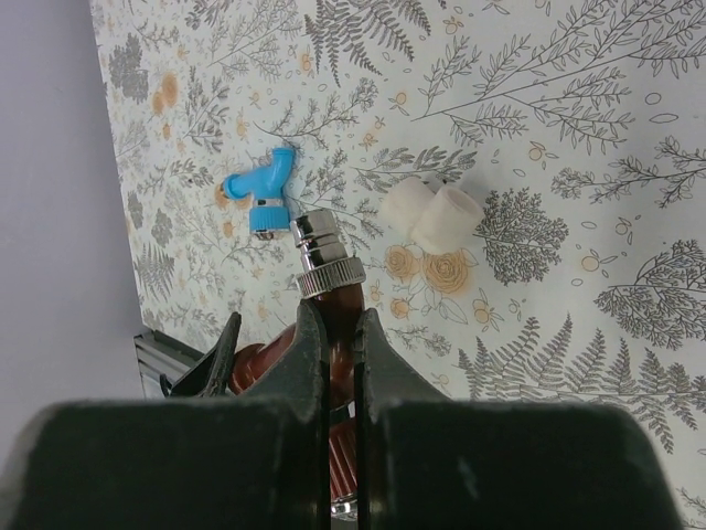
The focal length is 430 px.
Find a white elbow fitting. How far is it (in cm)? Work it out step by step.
Pixel: (439, 221)
Opposite edges: (393, 187), (469, 238)
Size in pixels = sqrt((469 - 393)^2 + (238 - 187)^2) = 92 px
Actual size: about 6.1 cm
Distance from the camera = focal length * actual size / size in pixels = 430 * 6.1 / 92 = 28.5 cm
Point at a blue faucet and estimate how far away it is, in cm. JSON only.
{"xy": [266, 181], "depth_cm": 40.3}
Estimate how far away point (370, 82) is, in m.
0.329
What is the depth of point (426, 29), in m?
0.289
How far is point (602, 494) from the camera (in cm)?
3.1
